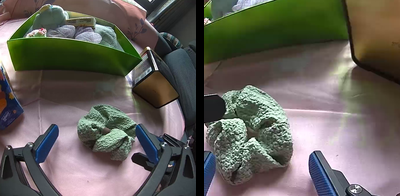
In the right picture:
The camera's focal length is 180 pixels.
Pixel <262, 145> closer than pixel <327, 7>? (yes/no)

Yes

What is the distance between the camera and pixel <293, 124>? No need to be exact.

0.16 metres

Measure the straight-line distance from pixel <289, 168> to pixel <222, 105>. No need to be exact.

0.07 metres

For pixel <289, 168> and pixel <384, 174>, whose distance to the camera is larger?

Pixel <289, 168>

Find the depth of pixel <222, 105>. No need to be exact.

0.11 metres

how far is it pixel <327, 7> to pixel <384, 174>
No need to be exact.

0.17 metres

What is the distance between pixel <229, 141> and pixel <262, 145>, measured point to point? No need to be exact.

0.03 metres

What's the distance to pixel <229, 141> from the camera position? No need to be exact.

0.13 metres

